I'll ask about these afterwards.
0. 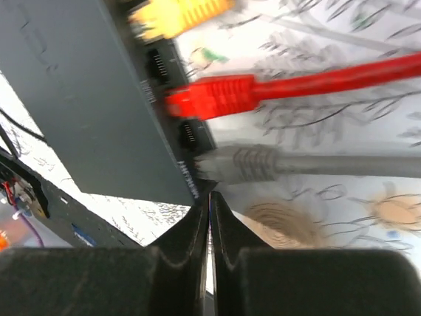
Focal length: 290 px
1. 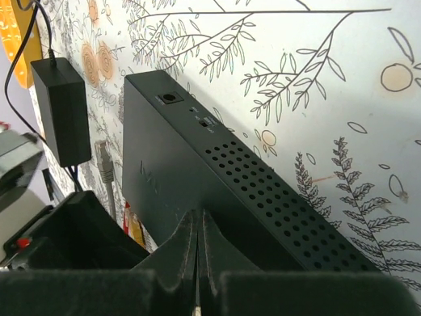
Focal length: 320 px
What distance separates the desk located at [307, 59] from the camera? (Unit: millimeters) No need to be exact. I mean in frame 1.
113
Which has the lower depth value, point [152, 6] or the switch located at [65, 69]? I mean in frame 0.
point [152, 6]
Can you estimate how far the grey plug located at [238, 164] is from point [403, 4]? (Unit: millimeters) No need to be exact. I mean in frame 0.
70
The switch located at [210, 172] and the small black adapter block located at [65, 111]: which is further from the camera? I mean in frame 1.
small black adapter block
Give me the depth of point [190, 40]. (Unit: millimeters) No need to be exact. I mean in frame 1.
163
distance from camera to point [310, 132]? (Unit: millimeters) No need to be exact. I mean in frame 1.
121
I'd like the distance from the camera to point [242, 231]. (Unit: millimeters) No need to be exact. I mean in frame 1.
128
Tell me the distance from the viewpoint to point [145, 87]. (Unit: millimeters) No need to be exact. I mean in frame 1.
172
